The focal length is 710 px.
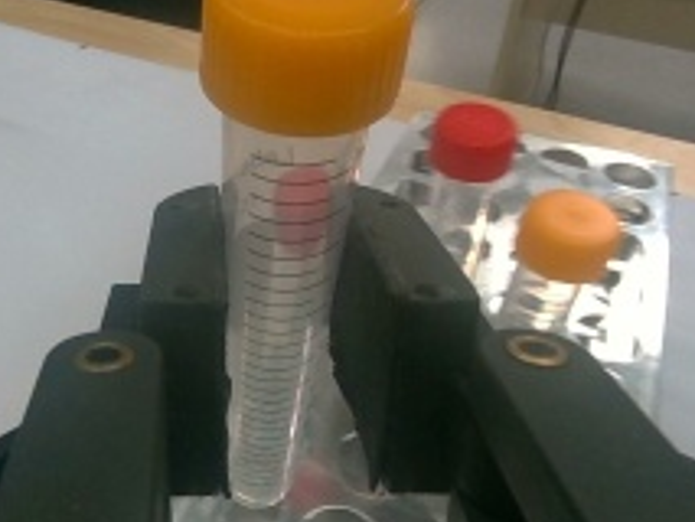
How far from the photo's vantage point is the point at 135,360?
69 mm

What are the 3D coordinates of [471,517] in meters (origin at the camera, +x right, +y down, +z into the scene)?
(0.013, 0.027, 0.077)

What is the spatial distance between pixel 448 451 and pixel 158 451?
1.44 inches

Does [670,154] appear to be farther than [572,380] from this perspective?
Yes

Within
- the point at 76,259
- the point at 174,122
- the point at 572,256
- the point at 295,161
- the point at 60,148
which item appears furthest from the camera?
the point at 174,122

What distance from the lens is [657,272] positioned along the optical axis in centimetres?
24.4

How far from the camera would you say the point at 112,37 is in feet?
1.84

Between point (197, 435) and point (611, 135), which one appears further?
point (611, 135)

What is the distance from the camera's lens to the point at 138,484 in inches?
2.13

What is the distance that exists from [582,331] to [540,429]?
16.2 centimetres

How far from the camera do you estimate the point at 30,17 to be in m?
0.58

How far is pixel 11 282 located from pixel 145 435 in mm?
285

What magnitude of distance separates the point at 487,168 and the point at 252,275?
11.1 centimetres

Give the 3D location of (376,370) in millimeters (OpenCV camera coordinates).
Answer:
(3, 12, 82)

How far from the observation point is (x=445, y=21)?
2381mm

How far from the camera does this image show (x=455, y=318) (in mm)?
78

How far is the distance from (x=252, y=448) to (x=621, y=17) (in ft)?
4.90

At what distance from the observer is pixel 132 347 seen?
0.232 feet

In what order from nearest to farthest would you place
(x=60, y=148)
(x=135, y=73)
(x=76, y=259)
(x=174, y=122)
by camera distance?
(x=76, y=259), (x=60, y=148), (x=174, y=122), (x=135, y=73)

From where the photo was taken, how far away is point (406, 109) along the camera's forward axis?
0.51 m

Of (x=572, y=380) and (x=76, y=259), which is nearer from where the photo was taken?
(x=572, y=380)

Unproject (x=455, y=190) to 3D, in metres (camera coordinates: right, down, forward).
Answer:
(0.026, -0.018, 0.187)

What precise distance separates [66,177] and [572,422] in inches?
14.16
